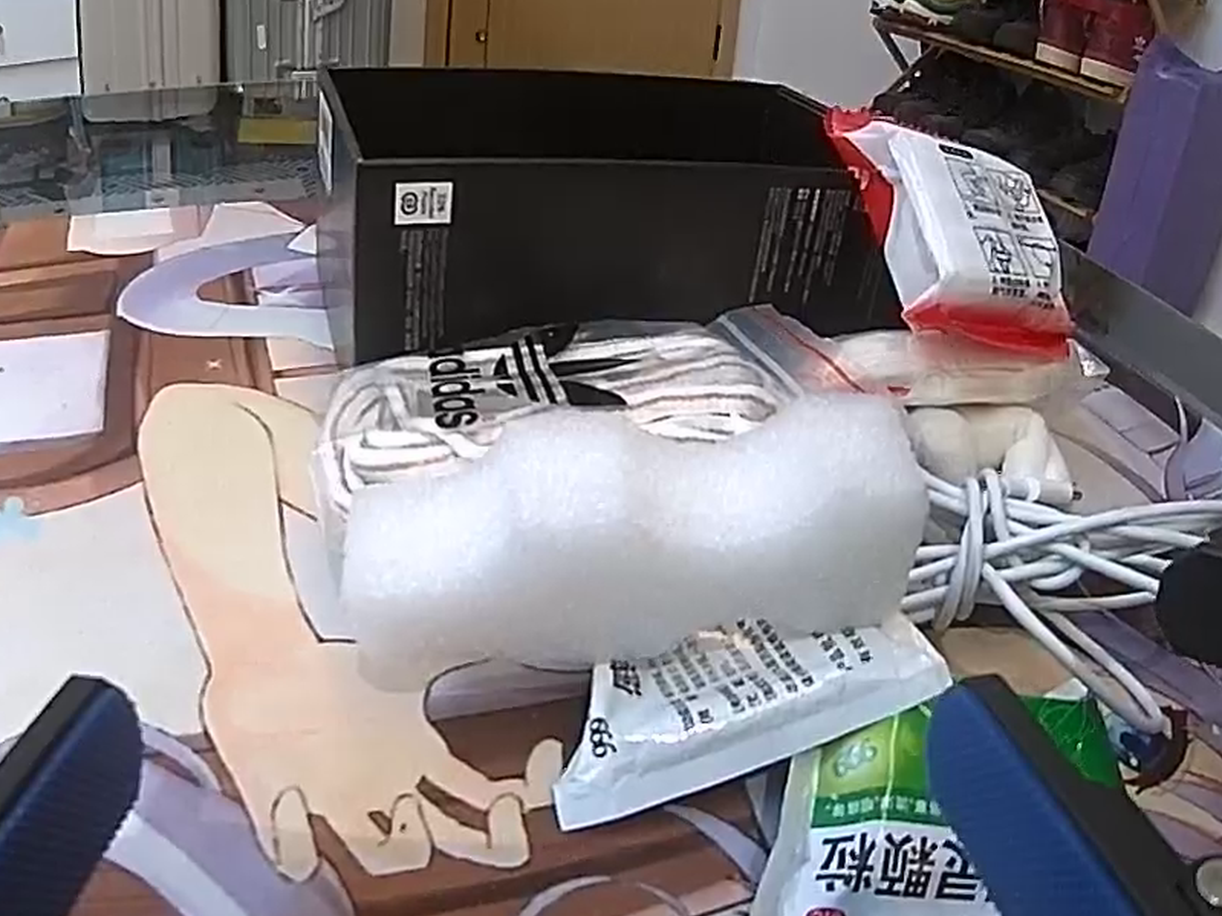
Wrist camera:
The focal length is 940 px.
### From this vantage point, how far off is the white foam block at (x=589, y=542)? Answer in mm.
I'd estimate 134 mm.

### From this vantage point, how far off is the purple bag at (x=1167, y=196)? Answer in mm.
I'd estimate 1192 mm.

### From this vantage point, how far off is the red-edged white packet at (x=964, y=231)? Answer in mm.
I'd estimate 202 mm.

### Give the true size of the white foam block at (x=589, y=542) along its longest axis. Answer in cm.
Approximately 9.0 cm.

